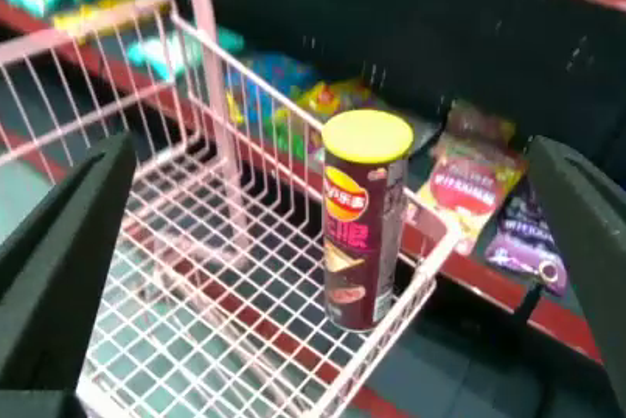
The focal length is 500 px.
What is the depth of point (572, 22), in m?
0.746
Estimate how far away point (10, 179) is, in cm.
135.8
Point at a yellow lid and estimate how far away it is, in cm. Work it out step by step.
Location: (367, 135)
Opposite edges: (322, 136), (412, 136)
Apparent size = 412 − 322 = 90 px
Real size ≈ 6.9 cm
Distance = focal length × real size / apparent size = 500 × 6.9 / 90 = 38.3 cm
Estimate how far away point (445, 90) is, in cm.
91.3
